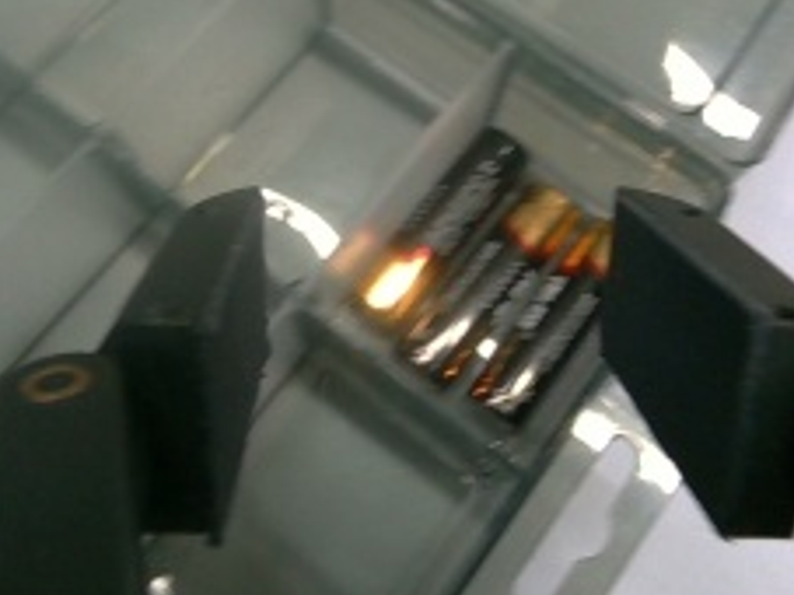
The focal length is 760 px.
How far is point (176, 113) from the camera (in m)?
0.158
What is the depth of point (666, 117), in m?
0.181
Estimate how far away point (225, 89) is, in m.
0.169
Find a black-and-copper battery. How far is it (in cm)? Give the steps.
Location: (484, 176)
Opposite edges: (370, 314), (510, 140)
Span in pixels = √((510 - 370)² + (314 - 140)²) = 223 px
Real span ≈ 4.9 cm
Depth = focal length × real span / span in pixels = 760 × 4.9 / 223 = 16.7 cm
